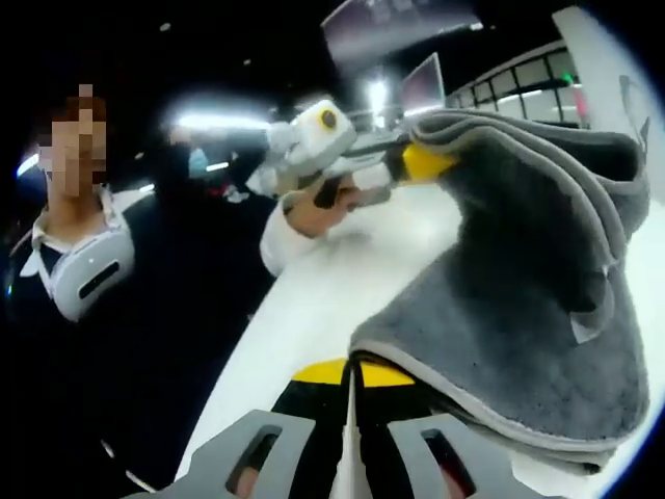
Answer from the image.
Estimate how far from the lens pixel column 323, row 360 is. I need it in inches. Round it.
6
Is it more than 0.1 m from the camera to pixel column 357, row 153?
yes
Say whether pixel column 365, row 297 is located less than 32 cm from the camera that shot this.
yes
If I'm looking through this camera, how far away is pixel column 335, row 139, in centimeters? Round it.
20
